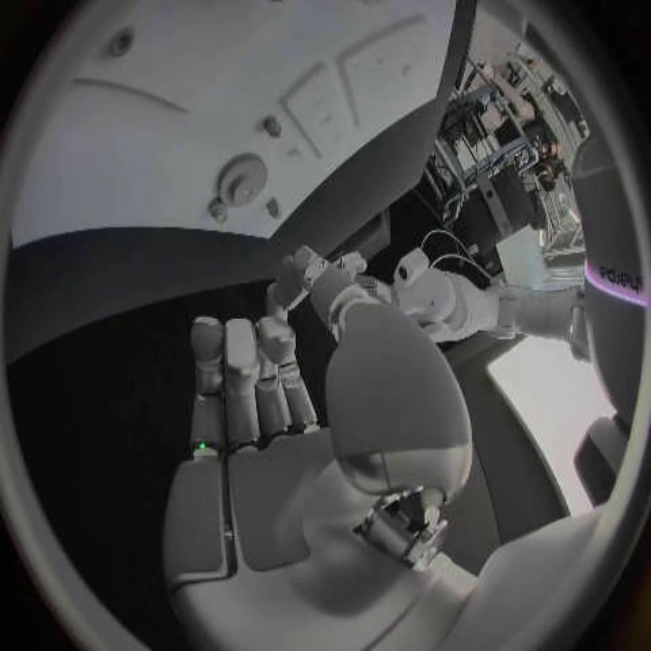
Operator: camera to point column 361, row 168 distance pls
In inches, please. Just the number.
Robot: 12.3
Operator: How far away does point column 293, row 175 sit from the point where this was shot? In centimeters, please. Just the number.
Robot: 22.8
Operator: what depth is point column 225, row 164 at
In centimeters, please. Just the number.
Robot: 14.4
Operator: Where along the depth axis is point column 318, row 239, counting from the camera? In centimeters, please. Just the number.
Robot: 54.4
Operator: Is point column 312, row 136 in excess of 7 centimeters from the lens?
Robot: yes
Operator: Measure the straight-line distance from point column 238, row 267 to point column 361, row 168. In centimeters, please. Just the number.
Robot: 30.7
